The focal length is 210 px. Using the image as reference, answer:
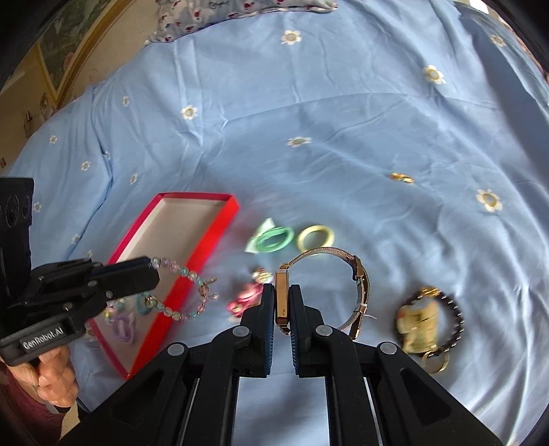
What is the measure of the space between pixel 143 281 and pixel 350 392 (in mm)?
137

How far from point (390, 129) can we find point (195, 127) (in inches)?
18.21

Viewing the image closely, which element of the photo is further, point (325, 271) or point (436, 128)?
point (436, 128)

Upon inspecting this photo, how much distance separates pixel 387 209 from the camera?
216 mm

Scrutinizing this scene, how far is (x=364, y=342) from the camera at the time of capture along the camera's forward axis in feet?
0.48

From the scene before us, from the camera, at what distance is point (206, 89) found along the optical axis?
0.43 metres

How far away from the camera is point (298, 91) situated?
15.14 inches

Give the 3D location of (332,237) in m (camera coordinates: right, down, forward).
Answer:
(0.056, 0.003, 0.216)

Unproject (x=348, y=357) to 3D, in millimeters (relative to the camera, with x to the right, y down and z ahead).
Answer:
(24, 42, 61)

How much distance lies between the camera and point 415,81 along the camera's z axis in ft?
0.88

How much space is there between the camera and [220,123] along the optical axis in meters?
0.47

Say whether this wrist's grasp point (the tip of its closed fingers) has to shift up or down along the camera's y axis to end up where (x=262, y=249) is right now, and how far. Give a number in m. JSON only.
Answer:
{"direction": "up", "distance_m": 0.021}

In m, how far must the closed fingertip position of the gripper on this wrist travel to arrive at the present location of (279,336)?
0.07

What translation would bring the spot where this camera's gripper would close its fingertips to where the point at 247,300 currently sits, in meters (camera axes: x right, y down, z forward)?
(-0.034, 0.030, 0.076)

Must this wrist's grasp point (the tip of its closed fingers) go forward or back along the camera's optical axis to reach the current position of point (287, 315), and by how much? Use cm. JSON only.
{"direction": "back", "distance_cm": 2.6}

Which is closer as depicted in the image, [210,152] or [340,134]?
[340,134]

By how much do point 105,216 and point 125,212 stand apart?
0.590 feet

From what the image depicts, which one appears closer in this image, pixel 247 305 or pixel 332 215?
pixel 247 305

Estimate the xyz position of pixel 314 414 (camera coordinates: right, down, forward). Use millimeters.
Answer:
(27, 136, 115)

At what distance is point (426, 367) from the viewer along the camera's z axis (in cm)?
11.0

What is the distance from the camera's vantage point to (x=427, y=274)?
0.525ft

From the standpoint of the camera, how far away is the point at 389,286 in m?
0.17

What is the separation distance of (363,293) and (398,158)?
0.814 feet

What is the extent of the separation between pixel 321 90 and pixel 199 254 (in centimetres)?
39.7

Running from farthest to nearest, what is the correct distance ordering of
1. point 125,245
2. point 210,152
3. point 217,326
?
point 210,152 > point 125,245 > point 217,326

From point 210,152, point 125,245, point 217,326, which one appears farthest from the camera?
point 210,152

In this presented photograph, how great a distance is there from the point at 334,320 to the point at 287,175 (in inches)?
8.59
